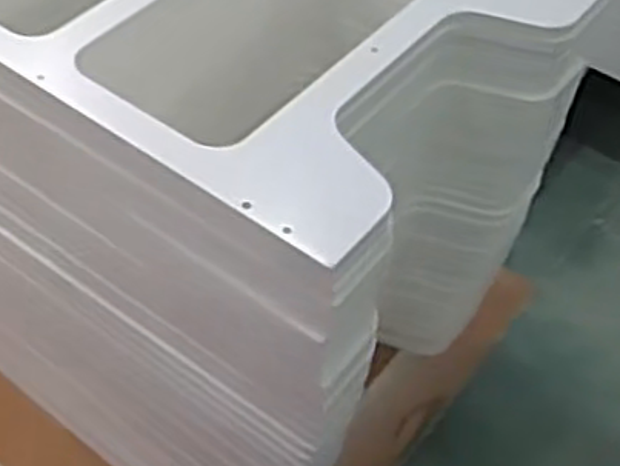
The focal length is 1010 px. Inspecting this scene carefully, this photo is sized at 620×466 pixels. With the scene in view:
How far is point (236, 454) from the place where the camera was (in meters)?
0.876

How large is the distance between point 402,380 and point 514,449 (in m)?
0.250

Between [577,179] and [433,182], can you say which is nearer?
[433,182]

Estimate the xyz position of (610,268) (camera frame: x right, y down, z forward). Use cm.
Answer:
(43.3, 4.7, 159.4)

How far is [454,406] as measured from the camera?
1392 mm

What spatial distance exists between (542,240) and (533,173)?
671 mm

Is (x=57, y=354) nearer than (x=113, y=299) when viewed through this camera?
No

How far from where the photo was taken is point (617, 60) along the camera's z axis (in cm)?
191.0

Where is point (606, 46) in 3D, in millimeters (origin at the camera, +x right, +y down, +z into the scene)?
(530, -341, 1916)

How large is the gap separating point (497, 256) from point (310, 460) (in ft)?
1.399

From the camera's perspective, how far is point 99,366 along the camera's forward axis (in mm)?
940

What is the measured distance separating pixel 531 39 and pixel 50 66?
0.411 m

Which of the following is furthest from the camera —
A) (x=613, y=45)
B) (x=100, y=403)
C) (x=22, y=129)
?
(x=613, y=45)

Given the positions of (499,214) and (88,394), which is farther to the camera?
(499,214)

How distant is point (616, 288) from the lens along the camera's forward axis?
157.0 centimetres

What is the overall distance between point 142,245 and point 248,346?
0.388ft

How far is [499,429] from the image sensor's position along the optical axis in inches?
53.32

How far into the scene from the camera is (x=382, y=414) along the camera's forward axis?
1130 mm

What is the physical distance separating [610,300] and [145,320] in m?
0.916

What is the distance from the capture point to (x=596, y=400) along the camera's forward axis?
61.94 inches

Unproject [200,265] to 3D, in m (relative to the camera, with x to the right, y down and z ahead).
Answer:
(-0.083, 0.025, 0.771)

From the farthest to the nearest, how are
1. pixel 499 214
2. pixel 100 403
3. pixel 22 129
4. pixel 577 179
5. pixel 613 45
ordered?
1. pixel 613 45
2. pixel 577 179
3. pixel 499 214
4. pixel 100 403
5. pixel 22 129

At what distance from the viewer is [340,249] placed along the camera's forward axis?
65.4 cm
